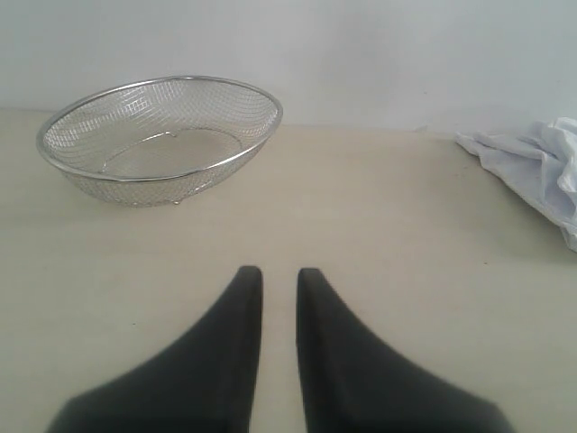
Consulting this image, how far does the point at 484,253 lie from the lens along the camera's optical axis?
47.4 cm

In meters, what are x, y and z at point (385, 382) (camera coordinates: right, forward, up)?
(0.014, 0.061, -0.025)

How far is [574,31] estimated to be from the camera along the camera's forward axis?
61.6 cm

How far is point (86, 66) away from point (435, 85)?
1.654ft

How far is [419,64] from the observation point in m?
0.646

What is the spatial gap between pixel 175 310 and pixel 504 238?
36.5 cm

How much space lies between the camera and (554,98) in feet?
2.265

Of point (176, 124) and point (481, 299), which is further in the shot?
point (176, 124)

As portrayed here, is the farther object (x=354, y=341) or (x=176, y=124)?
(x=176, y=124)

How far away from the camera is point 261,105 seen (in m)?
0.618

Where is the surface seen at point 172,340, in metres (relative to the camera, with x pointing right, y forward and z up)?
(-0.019, 0.075, -0.024)

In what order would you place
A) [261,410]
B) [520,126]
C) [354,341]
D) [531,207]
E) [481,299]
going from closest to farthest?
[354,341], [261,410], [481,299], [531,207], [520,126]

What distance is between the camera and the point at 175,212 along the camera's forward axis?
0.478 m

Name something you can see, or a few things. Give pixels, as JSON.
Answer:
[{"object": "wire basket", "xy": [163, 135]}]

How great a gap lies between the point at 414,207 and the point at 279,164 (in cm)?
18.2

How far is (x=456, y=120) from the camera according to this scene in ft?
2.360

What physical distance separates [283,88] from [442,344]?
1.408ft

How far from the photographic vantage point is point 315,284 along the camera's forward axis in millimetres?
102
